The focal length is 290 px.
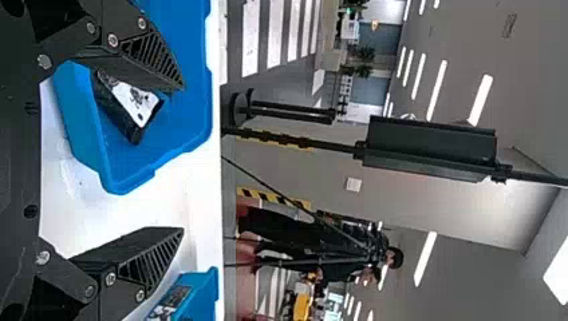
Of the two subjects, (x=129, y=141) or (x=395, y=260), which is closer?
(x=129, y=141)

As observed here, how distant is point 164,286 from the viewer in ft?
1.936

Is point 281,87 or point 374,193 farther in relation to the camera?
point 281,87

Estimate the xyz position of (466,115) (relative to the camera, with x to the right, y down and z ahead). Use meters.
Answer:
(2.648, -0.637, 4.176)

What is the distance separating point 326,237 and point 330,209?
1.629ft

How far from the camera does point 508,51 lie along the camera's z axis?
3.411 meters

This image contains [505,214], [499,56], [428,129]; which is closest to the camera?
[428,129]

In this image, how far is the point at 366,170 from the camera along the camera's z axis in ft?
8.480

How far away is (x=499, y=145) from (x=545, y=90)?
0.755m

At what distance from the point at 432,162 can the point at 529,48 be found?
2.461m

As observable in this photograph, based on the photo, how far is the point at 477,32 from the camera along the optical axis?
14.371 ft

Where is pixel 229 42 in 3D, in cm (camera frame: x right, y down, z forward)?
(-44.1, -95.2, 233.8)

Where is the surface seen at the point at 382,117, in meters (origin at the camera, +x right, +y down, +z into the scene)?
(0.607, -0.263, 1.793)

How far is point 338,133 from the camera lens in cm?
286.0

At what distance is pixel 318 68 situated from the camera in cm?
696.5

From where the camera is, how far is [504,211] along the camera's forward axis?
93.91 inches

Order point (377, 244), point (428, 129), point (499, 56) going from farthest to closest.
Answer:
point (499, 56), point (377, 244), point (428, 129)

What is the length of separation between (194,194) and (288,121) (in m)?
2.470

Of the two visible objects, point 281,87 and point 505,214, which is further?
point 281,87

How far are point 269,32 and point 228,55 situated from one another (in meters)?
1.033

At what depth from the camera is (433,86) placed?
609.6 cm

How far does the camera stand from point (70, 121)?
1.017 feet

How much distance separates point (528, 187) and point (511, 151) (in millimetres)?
669
